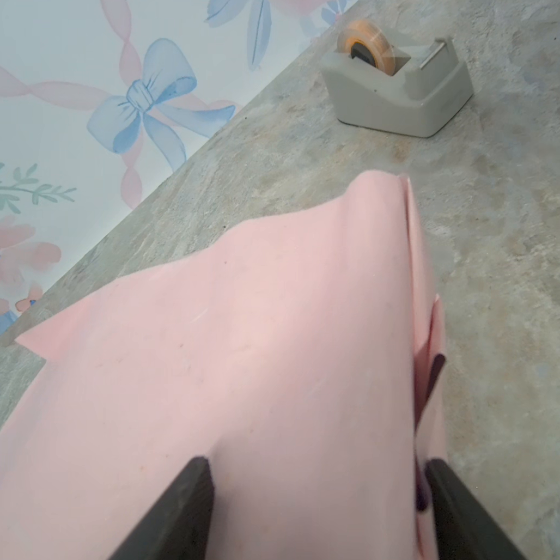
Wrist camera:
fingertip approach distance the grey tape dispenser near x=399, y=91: 0.217 m
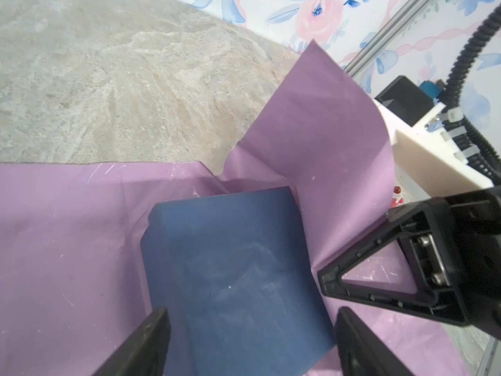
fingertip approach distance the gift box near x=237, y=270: 0.058 m
